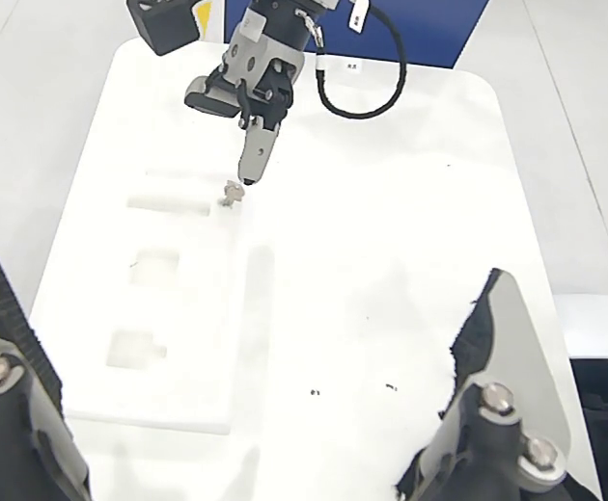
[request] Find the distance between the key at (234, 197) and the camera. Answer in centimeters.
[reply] 53.8 cm
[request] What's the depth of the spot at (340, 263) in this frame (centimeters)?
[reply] 56.0 cm
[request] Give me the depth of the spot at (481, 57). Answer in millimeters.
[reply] 1843 mm
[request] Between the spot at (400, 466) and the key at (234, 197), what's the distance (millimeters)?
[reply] 333 mm
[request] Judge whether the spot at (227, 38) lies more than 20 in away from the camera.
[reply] yes
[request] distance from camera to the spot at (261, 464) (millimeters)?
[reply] 434 mm
